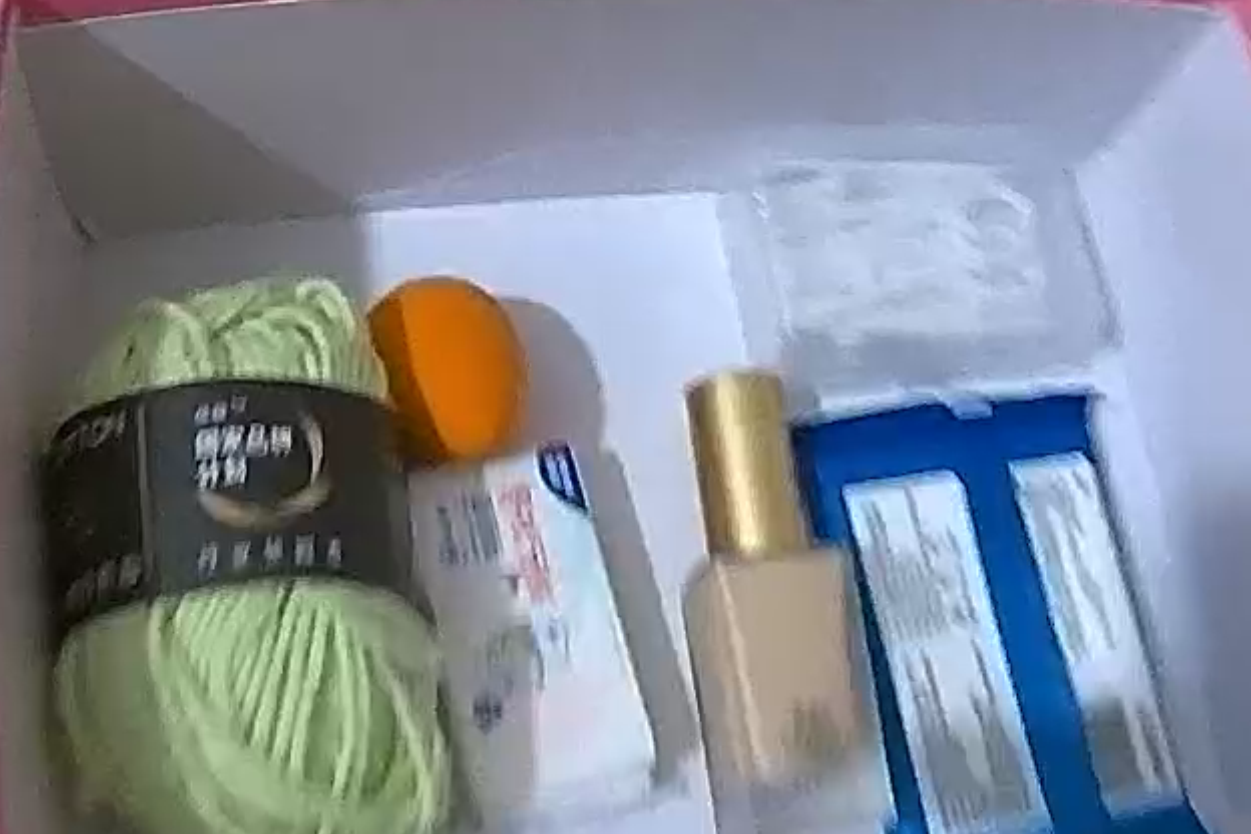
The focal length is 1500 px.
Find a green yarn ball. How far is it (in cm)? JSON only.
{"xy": [247, 608], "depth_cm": 26.0}
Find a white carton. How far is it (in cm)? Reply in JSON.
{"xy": [546, 646], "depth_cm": 32.5}
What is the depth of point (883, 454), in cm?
37.1
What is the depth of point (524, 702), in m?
0.32
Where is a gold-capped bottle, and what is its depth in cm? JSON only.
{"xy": [768, 624], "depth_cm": 32.9}
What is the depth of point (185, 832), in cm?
25.2
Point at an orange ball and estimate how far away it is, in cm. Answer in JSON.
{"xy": [448, 363], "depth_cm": 31.8}
